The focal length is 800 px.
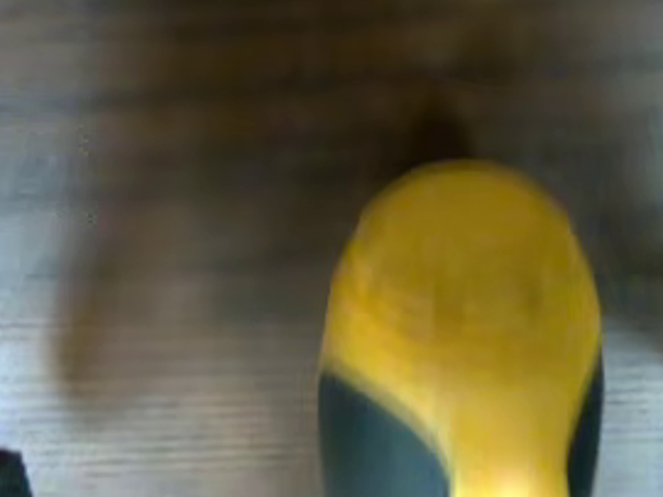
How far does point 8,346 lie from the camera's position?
0.10 m

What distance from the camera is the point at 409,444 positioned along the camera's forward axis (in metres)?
0.07

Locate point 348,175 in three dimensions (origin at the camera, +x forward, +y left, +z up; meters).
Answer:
(0.089, -0.002, 0.008)

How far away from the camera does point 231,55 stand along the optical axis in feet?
0.27

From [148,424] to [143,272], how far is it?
0.02 meters

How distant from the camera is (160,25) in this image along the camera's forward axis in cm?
8.2

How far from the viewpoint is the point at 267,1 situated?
0.08 meters

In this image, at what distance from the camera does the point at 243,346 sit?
0.332 ft

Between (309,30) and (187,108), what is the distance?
0.052 feet

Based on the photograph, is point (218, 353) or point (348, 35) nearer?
point (348, 35)

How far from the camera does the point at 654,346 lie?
99mm

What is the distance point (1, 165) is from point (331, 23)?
1.56 inches

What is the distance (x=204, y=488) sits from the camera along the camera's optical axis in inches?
4.47

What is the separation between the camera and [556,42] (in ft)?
0.26

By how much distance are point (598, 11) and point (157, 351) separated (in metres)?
0.07

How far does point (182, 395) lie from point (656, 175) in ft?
0.21

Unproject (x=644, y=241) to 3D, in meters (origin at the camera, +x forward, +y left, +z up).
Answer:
(0.092, -0.037, 0.001)

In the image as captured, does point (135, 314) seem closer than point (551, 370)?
No

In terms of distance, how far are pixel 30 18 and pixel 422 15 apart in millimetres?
39

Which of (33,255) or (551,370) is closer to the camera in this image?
(551,370)

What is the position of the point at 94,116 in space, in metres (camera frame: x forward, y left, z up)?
(0.087, 0.025, 0.014)
